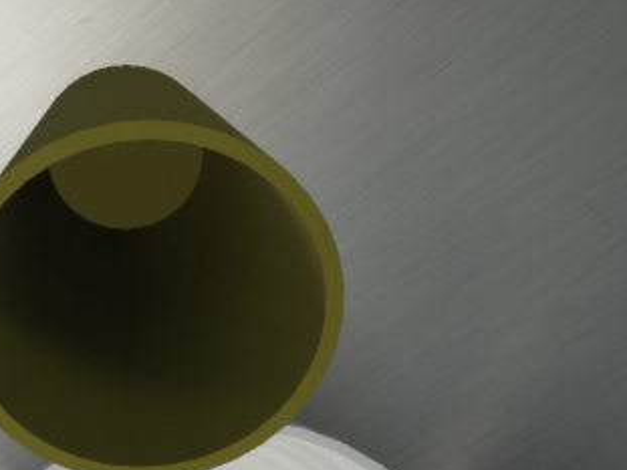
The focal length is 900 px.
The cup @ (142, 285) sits 21 centimetres from the camera.
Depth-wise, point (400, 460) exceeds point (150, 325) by 9 centimetres.
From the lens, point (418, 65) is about 24 centimetres away.
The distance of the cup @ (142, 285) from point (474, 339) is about 11 centimetres.
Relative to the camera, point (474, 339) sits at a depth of 27 centimetres.
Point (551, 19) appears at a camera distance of 24 centimetres.
